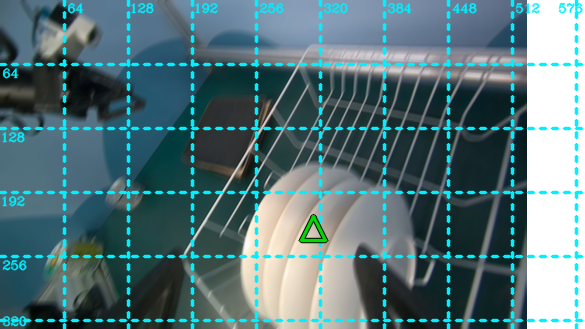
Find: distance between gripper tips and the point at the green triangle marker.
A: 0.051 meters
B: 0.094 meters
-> B
